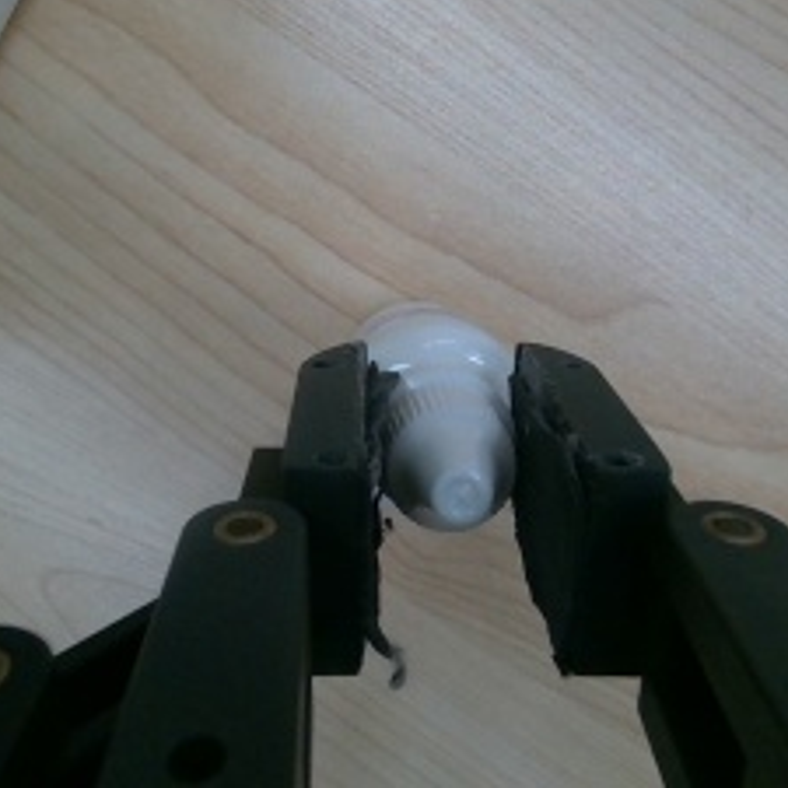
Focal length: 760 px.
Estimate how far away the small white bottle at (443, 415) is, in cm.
9.9
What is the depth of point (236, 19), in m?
0.152
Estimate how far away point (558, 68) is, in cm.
15.1
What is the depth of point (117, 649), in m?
0.065
